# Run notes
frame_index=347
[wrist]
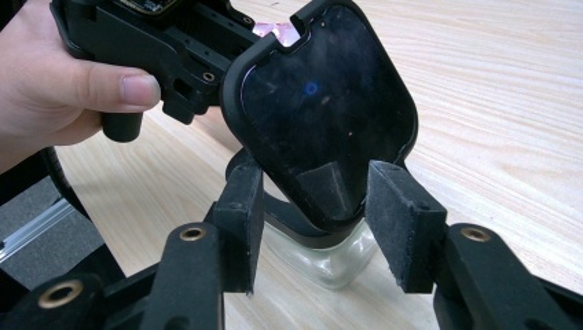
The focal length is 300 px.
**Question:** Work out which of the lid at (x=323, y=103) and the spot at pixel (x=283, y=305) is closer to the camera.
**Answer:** the lid at (x=323, y=103)

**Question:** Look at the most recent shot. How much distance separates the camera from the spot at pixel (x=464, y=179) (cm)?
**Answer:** 22.0 cm

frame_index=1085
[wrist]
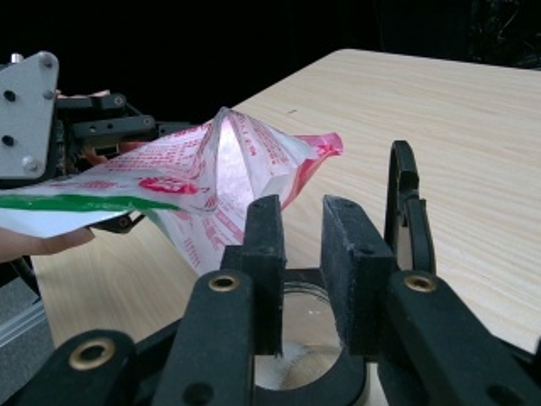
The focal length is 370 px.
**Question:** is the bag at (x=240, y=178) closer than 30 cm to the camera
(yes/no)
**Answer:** yes

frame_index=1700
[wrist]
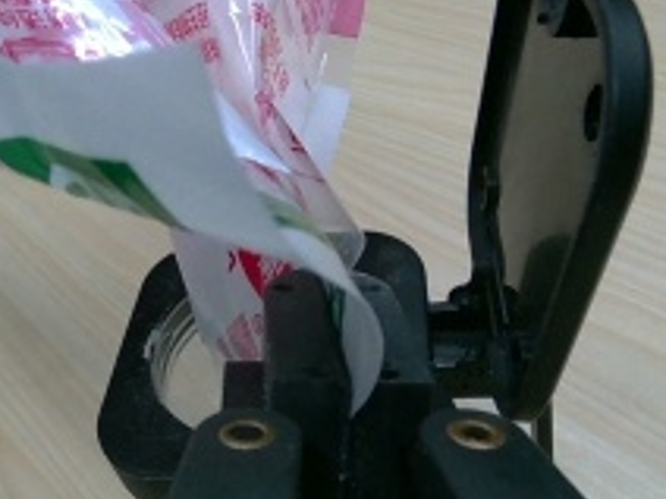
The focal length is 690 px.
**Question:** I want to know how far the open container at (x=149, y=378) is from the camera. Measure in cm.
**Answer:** 15.4 cm

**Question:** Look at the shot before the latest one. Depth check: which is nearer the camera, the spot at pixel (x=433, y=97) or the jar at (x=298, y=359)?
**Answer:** the jar at (x=298, y=359)

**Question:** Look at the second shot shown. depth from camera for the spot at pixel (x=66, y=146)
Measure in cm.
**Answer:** 21.7 cm

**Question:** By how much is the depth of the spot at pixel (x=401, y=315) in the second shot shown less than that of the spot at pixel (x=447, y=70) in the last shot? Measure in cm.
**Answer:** 34.6 cm

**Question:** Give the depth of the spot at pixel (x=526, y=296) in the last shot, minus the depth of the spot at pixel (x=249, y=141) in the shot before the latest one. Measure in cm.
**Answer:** -5.5 cm

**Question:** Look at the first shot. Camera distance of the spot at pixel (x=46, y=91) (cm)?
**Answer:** 14.2 cm

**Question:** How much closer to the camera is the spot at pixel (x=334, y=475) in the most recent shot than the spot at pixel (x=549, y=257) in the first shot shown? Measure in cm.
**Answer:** 10.0 cm

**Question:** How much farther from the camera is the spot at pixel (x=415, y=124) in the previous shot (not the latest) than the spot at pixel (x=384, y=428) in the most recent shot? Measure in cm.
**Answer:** 34.9 cm

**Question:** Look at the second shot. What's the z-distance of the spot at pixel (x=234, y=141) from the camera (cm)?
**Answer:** 17.2 cm

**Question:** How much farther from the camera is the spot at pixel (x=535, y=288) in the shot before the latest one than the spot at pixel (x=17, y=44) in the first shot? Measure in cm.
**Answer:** 10.1 cm

